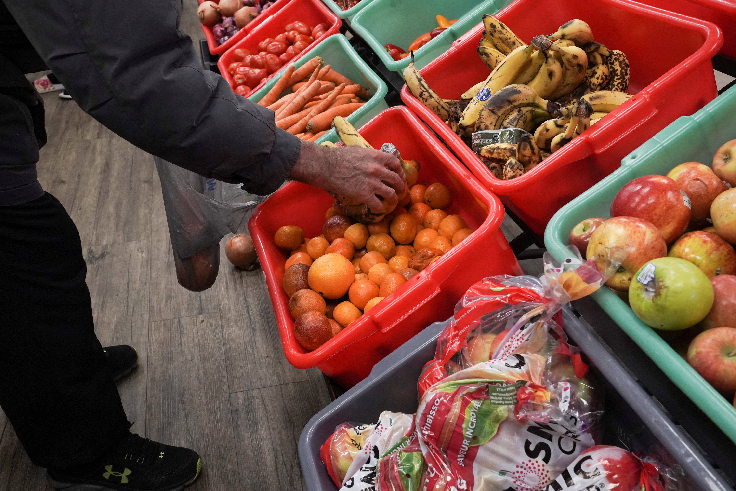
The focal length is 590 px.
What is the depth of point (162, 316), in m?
1.61
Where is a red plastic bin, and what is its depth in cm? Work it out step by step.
Pixel: (420, 287)
Opposite edges: (285, 351), (471, 177)
Size in the image = √((471 − 285)² + (351 − 177)²) = 255 px
Physical size ≈ 40.8 cm
Depth = focal length × physical size / size in the image = 590 × 40.8 / 255 = 94.4 cm
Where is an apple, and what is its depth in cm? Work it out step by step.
Pixel: (670, 293)
Opposite edges: (628, 291), (712, 296)
Size in the image = √((712 − 628)² + (296 − 291)²) = 84 px
Physical size ≈ 9.8 cm
Depth = focal length × physical size / size in the image = 590 × 9.8 / 84 = 68.8 cm
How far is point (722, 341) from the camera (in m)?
0.67
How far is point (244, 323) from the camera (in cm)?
156.0
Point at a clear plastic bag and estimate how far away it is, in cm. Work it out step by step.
Pixel: (201, 220)
Opposite edges: (198, 174), (204, 289)
Size in the image = √((204 − 198)² + (289 − 174)²) = 115 px
Physical size ≈ 23.0 cm
Depth = focal length × physical size / size in the image = 590 × 23.0 / 115 = 118.0 cm
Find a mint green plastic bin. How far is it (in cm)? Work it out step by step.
Pixel: (345, 68)
Opposite edges: (289, 63), (385, 94)
Size in the image = √((385 − 289)² + (94 − 63)²) = 101 px
Physical size ≈ 25.9 cm
Depth = focal length × physical size / size in the image = 590 × 25.9 / 101 = 151.3 cm
